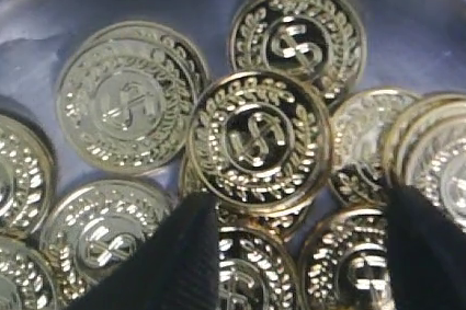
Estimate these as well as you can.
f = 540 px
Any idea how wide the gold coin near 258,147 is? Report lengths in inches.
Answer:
around 1.3 inches
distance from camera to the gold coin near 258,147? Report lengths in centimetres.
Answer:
around 12.8 centimetres
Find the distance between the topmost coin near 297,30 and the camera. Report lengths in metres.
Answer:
around 0.131 metres
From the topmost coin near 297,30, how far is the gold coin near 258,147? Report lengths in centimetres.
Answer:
around 3.0 centimetres
